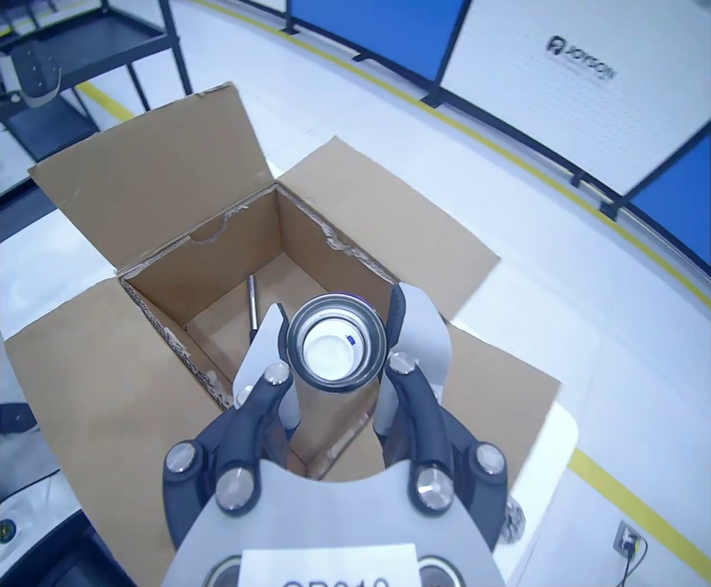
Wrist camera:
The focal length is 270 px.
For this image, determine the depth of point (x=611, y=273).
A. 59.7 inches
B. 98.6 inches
A. 59.7 inches

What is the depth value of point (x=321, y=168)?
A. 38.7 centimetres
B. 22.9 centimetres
A. 38.7 centimetres

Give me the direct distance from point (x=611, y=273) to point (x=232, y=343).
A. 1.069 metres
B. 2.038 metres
B. 2.038 metres

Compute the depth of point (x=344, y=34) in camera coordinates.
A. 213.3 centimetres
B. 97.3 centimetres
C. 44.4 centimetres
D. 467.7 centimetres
A. 213.3 centimetres

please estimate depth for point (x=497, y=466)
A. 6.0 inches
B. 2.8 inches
B. 2.8 inches

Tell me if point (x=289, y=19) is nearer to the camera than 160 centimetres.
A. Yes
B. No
B. No

